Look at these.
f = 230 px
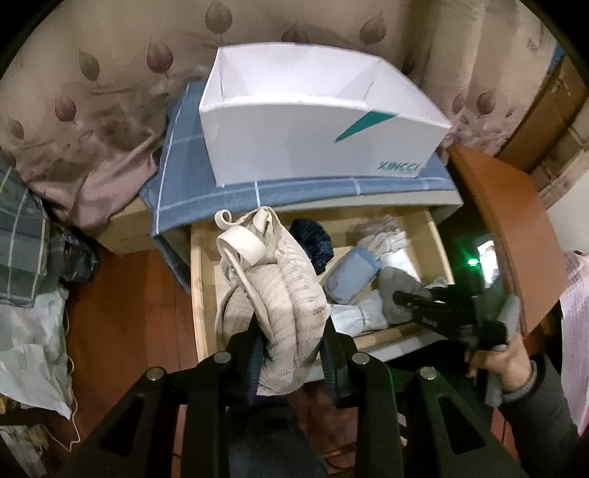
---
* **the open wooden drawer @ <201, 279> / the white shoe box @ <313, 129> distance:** 234 millimeters
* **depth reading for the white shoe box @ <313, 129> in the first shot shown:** 205 millimeters
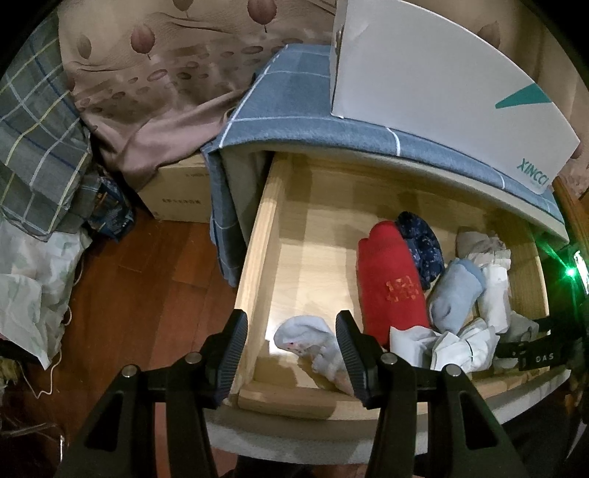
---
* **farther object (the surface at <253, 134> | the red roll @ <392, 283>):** the red roll @ <392, 283>
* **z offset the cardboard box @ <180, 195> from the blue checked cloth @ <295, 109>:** 375 millimeters
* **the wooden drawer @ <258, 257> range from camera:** 180 millimeters
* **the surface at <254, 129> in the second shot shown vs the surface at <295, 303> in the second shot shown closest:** the surface at <254, 129> in the second shot shown
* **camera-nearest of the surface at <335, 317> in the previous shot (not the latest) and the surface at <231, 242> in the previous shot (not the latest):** the surface at <231, 242> in the previous shot (not the latest)
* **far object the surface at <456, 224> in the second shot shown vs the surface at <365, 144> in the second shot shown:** the surface at <456, 224> in the second shot shown
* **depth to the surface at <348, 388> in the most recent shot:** 161 millimeters
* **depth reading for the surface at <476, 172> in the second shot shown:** 143 millimeters
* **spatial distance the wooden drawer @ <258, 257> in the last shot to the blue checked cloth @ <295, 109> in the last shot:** 128 millimeters
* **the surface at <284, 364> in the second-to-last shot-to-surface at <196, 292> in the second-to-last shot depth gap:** 179 millimeters
